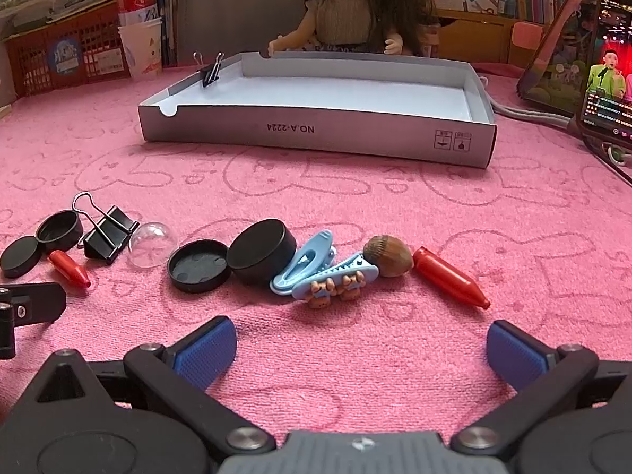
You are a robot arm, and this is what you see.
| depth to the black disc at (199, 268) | 0.19 meters |
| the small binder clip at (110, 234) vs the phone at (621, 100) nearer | The small binder clip |
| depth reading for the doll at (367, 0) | 0.48 meters |
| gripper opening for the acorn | 0.02 meters |
